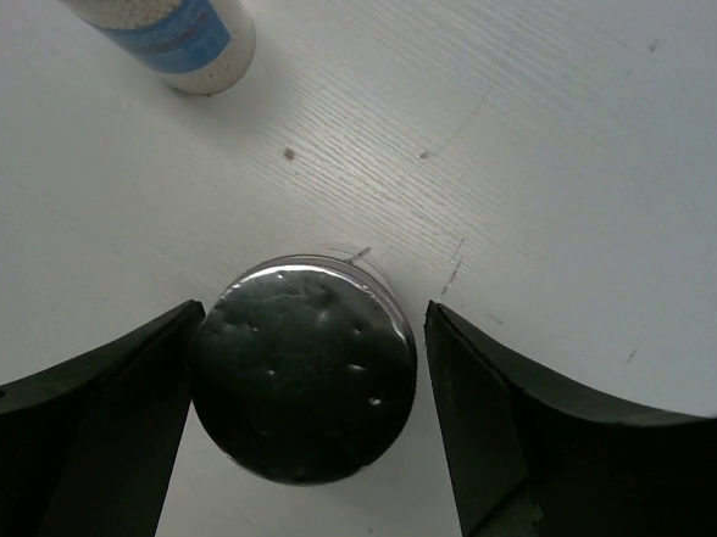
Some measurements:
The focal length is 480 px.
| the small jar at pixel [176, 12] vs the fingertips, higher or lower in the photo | higher |
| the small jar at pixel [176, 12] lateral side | left |
